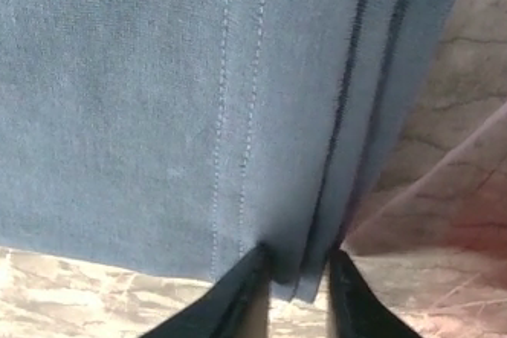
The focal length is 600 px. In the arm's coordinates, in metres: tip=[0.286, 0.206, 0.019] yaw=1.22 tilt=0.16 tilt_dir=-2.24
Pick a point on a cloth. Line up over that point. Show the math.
Cloth: at (135, 46)
Going straight down, the gripper lands at: (298, 259)
Offset right in the picture ≈ -0.028 m
Offset up in the picture ≈ 0.060 m
Picture right, in the arm's axes = (cos(yaw), sin(yaw)) = (cos(1.22), sin(1.22)) = (0.344, 0.939)
Picture up, in the arm's axes = (-sin(yaw), cos(yaw)) = (-0.939, 0.344)
Move = offset right · picture right + offset up · picture up = -0.028 · (0.344, 0.939) + 0.060 · (-0.939, 0.344) = (-0.066, -0.006) m
Target = tip + move = (0.286, 0.206) + (-0.066, -0.006) = (0.220, 0.200) m
Distance to move = √((-0.066)² + (-0.006)²) = 0.066 m
Lined up before the move (within 0.02 m)? 0.066 ≥ 0.02, so no
